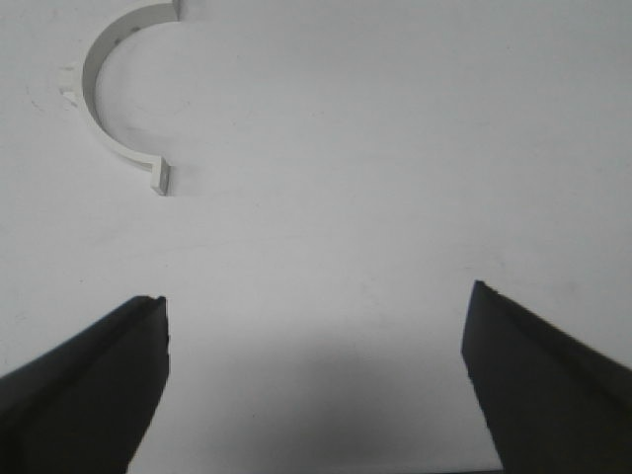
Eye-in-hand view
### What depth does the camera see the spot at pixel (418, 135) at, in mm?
342

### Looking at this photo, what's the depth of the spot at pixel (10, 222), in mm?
314

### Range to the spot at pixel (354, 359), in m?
0.305

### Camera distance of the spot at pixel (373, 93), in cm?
34.9

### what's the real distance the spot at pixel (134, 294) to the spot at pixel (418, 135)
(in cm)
21.8

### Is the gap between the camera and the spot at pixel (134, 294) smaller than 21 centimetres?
no

